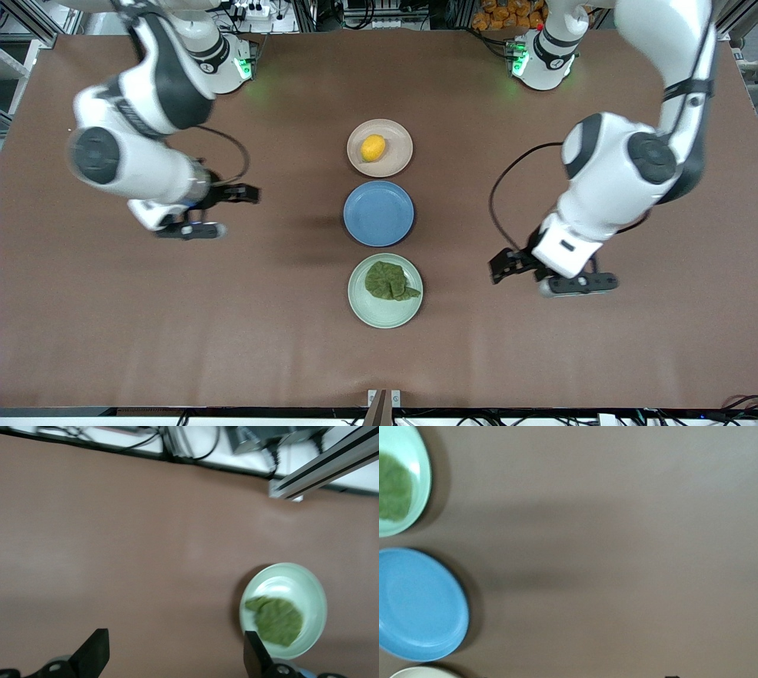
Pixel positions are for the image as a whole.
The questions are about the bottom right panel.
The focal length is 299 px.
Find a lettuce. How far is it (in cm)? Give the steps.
Position in the image: (380, 487)
Edge pixels: (381, 451), (381, 518)
Apparent size = 518 − 451 = 67 px
Physical size ≈ 9.6 cm
Depth = focal length × physical size / apparent size = 299 × 9.6 / 67 = 42.8 cm
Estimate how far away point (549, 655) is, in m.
0.509
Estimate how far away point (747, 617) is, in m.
0.455
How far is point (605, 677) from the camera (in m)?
0.513
